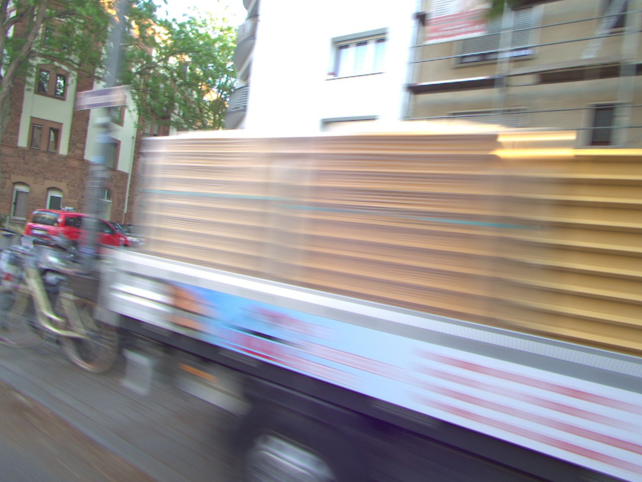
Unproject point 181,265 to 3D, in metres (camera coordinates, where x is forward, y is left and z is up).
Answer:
(2.53, 0.89, -0.15)

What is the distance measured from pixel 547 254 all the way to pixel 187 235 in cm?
204

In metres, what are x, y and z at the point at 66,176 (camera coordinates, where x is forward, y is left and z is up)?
(29.94, 18.84, 4.60)

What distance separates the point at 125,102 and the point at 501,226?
3.85 metres

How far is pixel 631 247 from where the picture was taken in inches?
54.9

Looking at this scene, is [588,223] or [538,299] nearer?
[588,223]

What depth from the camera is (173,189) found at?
2620 millimetres

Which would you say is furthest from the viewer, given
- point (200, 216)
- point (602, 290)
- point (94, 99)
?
point (94, 99)

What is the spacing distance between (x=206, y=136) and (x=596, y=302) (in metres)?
2.19

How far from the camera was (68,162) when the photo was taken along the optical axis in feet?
98.2

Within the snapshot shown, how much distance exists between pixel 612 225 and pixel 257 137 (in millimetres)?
1747

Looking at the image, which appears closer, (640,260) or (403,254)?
(640,260)

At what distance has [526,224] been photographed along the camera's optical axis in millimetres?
1572

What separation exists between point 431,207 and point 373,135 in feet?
1.45

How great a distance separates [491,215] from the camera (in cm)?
160

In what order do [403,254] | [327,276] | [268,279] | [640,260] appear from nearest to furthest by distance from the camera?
[640,260]
[403,254]
[327,276]
[268,279]

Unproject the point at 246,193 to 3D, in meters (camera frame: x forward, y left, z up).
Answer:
(2.35, 0.44, 0.27)

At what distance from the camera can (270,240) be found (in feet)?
7.48

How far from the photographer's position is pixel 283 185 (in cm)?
217

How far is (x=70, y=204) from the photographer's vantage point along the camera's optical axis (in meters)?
30.1

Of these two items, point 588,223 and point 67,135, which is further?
point 67,135

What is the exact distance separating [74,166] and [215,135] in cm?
3318

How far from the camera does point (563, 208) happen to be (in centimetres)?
149
